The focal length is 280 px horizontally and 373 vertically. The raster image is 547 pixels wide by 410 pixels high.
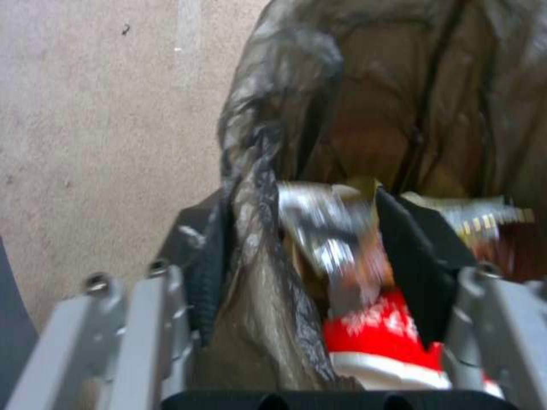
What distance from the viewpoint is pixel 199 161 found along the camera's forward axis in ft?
1.369

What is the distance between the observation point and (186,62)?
48.2 cm

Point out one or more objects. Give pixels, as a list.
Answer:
- crinkled dark liner (267,251)

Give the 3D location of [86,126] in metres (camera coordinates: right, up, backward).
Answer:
(-0.305, 0.099, -0.448)

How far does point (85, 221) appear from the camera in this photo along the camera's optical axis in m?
0.394

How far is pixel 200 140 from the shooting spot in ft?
1.407

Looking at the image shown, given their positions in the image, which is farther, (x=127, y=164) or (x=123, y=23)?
(x=123, y=23)

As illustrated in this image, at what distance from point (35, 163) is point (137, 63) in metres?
0.201

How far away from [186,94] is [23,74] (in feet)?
1.030

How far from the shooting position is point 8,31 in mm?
533

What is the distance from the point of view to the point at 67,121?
45.4 centimetres

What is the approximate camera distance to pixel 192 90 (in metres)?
0.461

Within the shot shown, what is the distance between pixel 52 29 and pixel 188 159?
37.8 centimetres

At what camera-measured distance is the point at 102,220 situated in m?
0.393

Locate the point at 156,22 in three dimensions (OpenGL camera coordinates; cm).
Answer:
(-22.1, 26.2, -51.8)

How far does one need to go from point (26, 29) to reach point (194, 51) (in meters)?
0.346
